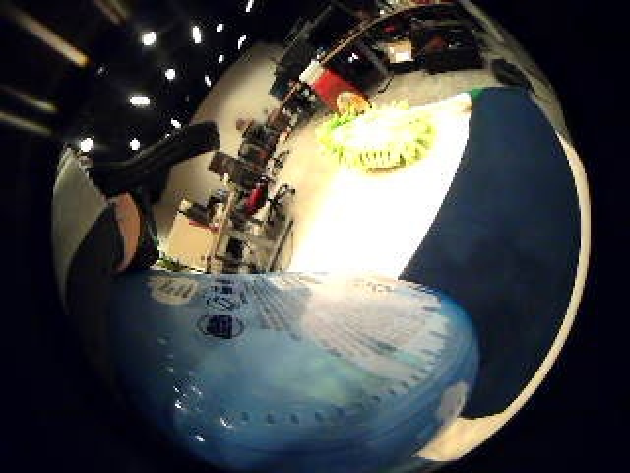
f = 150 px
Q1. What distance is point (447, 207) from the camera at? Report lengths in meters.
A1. 0.115 m

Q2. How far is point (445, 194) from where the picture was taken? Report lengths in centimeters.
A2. 12.1 cm

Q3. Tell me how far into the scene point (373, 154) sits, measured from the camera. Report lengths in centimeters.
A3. 19.0 cm

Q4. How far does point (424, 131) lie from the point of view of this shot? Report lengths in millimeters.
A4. 151 mm

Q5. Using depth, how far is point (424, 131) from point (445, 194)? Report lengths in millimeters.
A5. 103 mm

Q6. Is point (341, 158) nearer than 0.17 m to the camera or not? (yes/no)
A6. No

